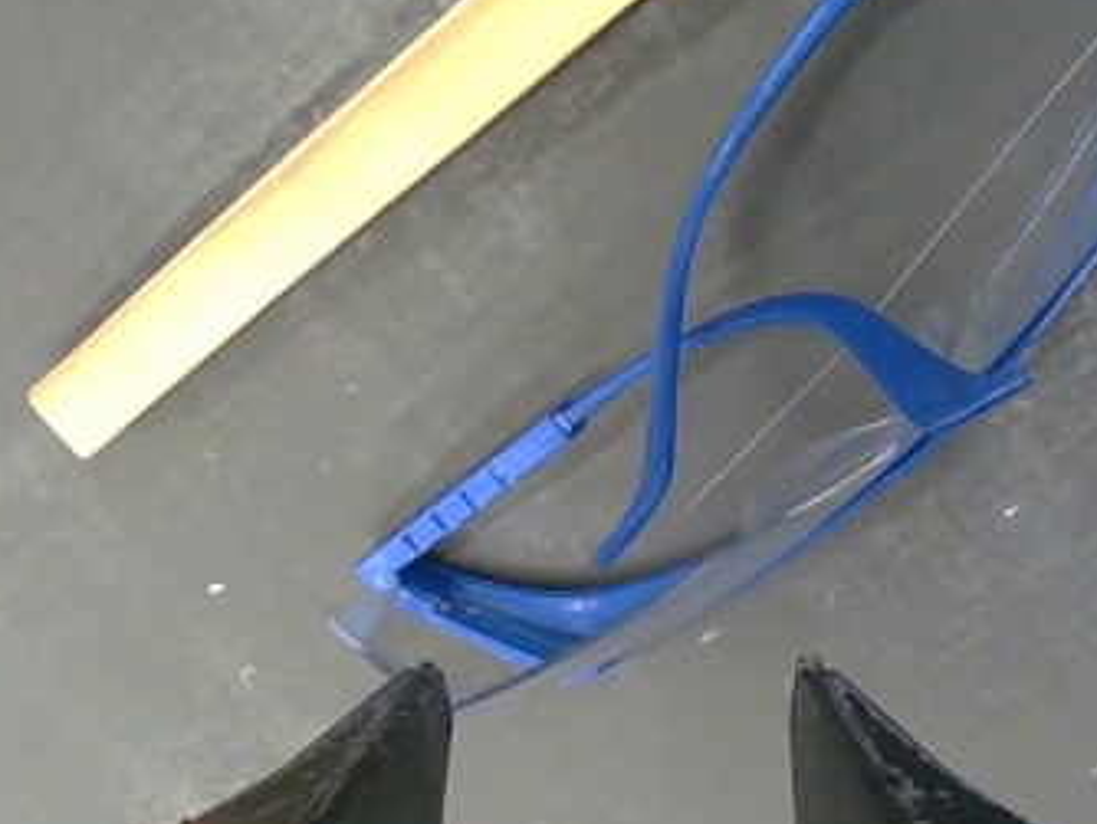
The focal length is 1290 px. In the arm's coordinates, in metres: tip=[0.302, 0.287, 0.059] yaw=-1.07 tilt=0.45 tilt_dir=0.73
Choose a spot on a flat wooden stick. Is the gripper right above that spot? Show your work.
Flat wooden stick: pixel (491, 83)
Where the gripper would land: (653, 532)
Offset right in the image ≈ -0.018 m
Offset up in the image ≈ 0.063 m
Image right, in the arm's axes = (cos(yaw), sin(yaw)) = (cos(-1.07), sin(-1.07)) = (0.480, -0.877)
Image up, in the arm's axes = (-sin(yaw), cos(yaw)) = (0.877, 0.480)
Move = offset right × image right + offset up × image up = -0.018 × (0.480, -0.877) + 0.063 × (0.877, 0.480) = (0.047, 0.046) m
Target = tip + move = (0.302, 0.287) + (0.047, 0.046) = (0.349, 0.333) m
Distance to move = √(0.047² + 0.046²) = 0.066 m
Lined up (within 0.02 m)? 0.066 ≥ 0.02, so no
